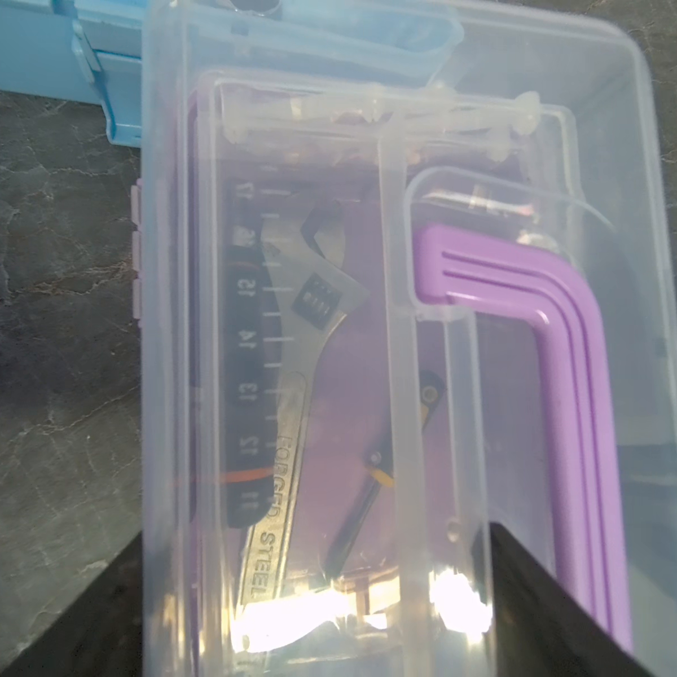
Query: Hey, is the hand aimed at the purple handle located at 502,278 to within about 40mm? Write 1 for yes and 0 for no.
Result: 0
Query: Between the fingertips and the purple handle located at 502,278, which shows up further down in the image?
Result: The fingertips are further down in the image.
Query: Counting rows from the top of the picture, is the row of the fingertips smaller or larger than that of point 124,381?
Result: The row number is larger for the fingertips.
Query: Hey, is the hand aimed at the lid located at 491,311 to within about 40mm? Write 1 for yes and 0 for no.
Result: 0
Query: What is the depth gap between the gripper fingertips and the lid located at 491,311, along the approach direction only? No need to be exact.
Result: Still 0.02m.
